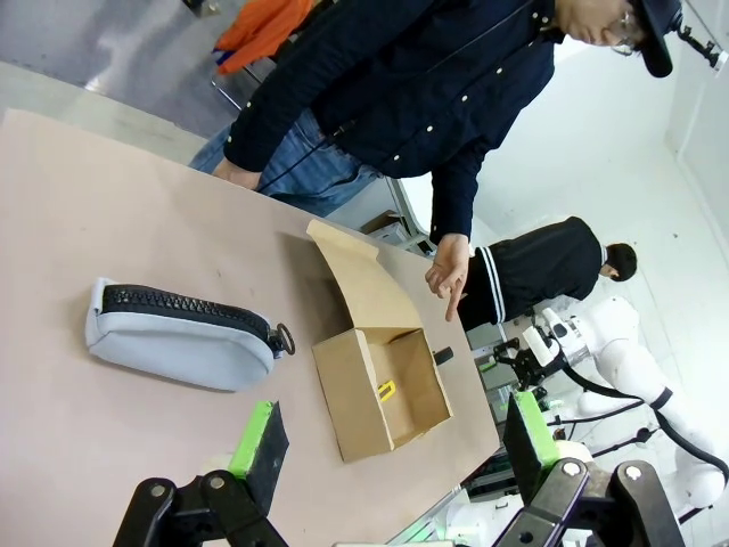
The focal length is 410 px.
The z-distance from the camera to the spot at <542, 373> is 29.6in.
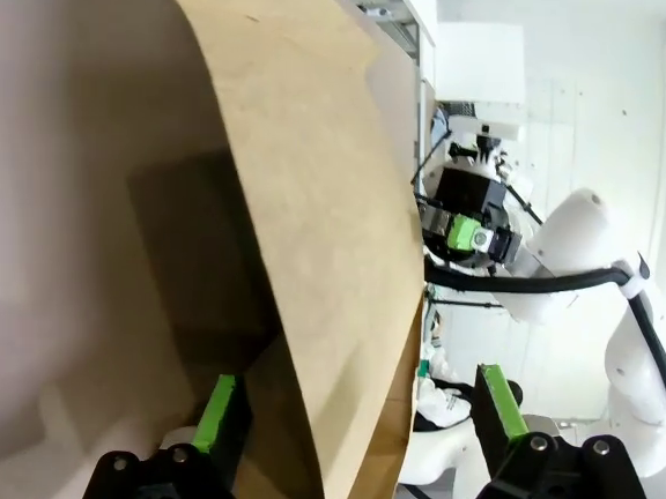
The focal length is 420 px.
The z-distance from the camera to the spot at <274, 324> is 11.0in.
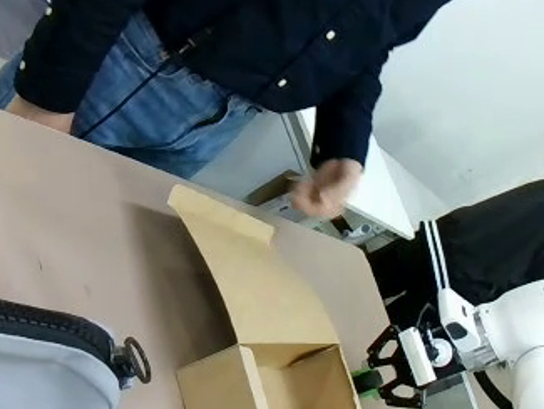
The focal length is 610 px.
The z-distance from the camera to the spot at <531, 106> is 117.3in.
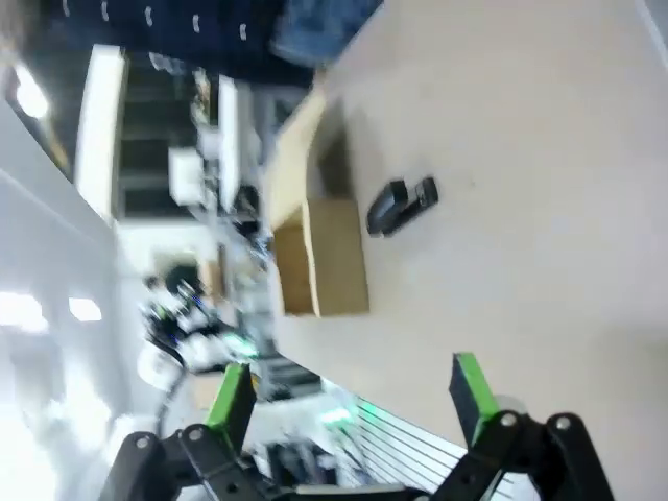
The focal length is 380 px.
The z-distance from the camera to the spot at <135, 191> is 228.0in.
